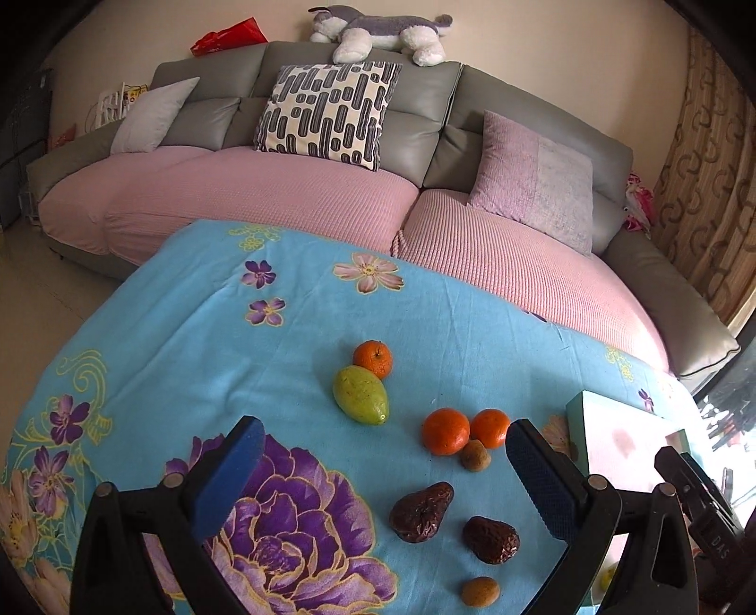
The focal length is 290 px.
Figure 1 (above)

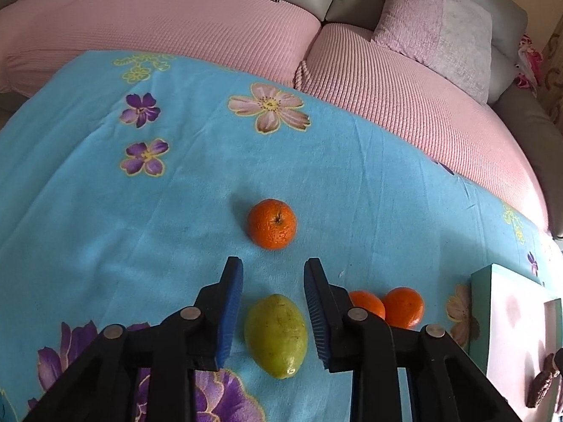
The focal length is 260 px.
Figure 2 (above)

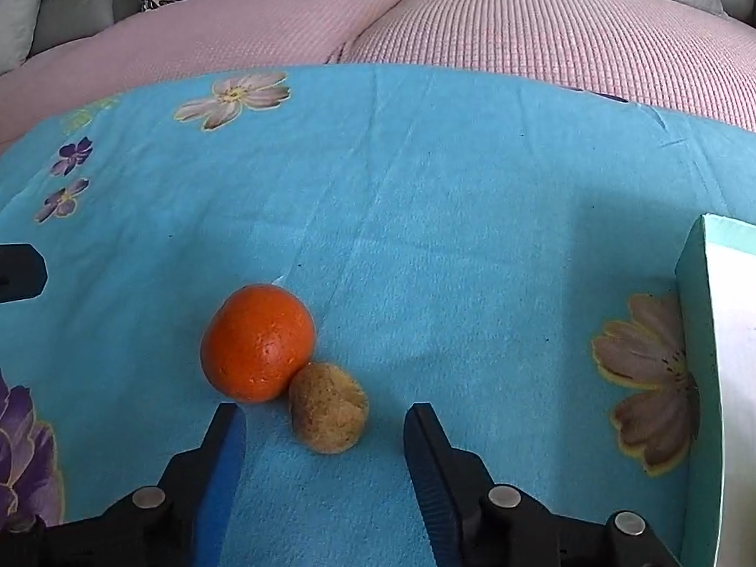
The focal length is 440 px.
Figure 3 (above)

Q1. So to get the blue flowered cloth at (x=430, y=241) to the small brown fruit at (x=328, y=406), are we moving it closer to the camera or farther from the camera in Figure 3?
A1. closer

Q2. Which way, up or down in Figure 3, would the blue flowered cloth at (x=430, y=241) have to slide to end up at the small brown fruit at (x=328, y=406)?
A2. down

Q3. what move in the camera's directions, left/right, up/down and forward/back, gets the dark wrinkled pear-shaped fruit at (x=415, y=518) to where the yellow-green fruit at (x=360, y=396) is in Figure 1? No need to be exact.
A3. 38 mm to the left, 69 mm up, 60 mm forward

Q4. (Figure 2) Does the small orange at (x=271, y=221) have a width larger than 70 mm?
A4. no

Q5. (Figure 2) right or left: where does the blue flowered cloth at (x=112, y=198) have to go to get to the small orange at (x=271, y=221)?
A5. right

